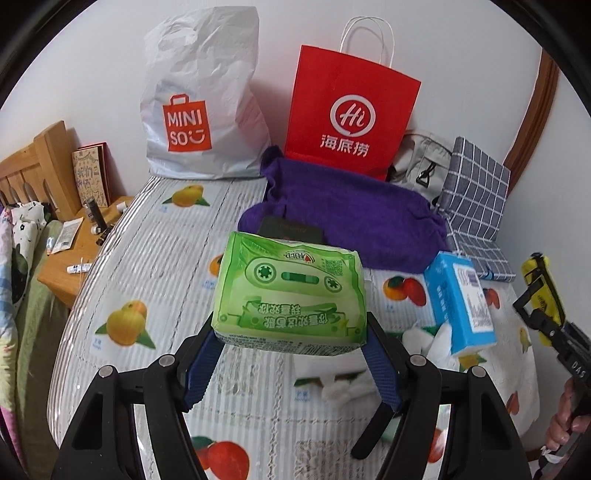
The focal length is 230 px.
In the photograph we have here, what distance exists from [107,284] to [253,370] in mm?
233

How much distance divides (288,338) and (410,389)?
0.054 m

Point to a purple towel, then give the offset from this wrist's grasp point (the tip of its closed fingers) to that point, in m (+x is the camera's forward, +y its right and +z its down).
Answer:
[355, 214], offset (0.273, 0.117, -0.113)

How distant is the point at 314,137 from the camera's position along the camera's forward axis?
0.394 metres

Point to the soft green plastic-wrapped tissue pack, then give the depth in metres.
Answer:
(291,292), 0.100 metres

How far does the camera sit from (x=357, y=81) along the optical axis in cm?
29.5

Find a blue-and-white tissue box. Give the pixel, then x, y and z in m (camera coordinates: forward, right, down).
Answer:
(461, 298), at (0.252, 0.241, 0.060)

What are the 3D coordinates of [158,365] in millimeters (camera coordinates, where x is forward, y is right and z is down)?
(67, -50, 41)

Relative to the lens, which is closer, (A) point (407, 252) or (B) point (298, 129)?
(A) point (407, 252)

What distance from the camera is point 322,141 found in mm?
398

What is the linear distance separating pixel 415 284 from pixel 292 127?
14.02 inches

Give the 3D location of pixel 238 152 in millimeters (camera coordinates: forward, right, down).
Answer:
(359, -92, -182)

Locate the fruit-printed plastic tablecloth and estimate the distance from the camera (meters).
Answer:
(122, 258), 0.269 meters

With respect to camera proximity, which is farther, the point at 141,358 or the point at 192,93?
the point at 192,93

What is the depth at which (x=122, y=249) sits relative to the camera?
0.912ft

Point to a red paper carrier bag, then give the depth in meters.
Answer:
[351, 111], 0.342 meters

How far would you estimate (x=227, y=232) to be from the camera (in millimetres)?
331

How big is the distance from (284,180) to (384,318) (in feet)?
1.002

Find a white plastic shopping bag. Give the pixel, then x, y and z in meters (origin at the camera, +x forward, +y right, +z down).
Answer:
(203, 103), at (0.259, -0.130, -0.225)

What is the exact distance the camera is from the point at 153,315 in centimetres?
23.3

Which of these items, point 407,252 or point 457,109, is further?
point 457,109

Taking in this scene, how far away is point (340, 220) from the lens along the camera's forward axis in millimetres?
381

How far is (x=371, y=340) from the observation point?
3.72 inches
